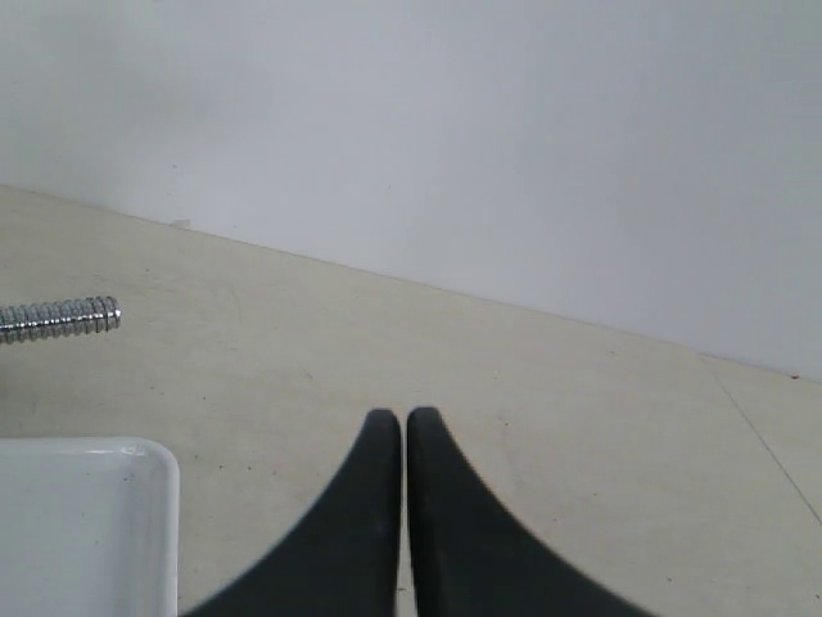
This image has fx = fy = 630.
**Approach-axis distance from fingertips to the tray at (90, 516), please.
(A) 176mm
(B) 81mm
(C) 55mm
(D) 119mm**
(A)

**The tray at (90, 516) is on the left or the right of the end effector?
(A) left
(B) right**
(A)

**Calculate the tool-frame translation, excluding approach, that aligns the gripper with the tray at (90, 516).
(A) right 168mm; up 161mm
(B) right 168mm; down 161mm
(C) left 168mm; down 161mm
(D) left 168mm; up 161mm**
(C)

